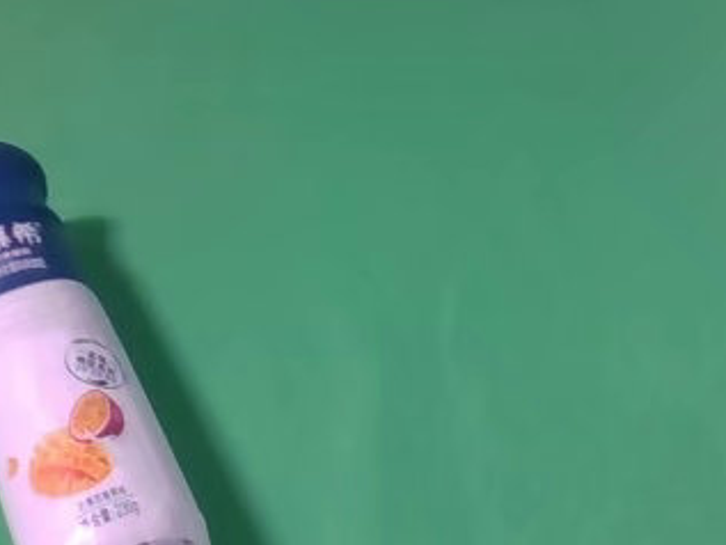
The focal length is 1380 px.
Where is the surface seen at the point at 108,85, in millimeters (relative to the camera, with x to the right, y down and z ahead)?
(-104, -76, 562)

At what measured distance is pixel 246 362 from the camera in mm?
463

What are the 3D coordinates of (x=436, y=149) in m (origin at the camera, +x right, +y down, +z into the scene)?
(0.028, -0.047, 0.528)

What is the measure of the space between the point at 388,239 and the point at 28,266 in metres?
0.13

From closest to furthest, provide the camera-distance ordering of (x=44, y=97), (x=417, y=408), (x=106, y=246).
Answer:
(x=417, y=408) < (x=106, y=246) < (x=44, y=97)

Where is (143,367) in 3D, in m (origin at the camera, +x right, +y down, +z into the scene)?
(-0.075, 0.032, 0.464)

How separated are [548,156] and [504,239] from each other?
46 millimetres

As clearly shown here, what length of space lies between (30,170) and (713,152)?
24.8cm

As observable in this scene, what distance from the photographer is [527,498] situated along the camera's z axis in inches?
16.61

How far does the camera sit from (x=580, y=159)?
0.52 m

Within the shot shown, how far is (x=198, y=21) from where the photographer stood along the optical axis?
0.59 metres

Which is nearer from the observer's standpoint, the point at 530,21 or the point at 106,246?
the point at 106,246

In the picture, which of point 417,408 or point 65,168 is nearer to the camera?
point 417,408

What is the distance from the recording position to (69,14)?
594 mm

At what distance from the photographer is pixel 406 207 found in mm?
509

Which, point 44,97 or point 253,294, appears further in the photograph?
point 44,97

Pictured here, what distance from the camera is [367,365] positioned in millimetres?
460

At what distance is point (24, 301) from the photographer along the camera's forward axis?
0.42 metres

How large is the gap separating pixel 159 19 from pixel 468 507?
274mm

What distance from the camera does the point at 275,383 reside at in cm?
45.6

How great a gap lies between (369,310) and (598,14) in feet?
0.60

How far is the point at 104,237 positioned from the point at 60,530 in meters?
0.16

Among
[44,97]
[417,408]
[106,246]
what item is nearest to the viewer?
[417,408]
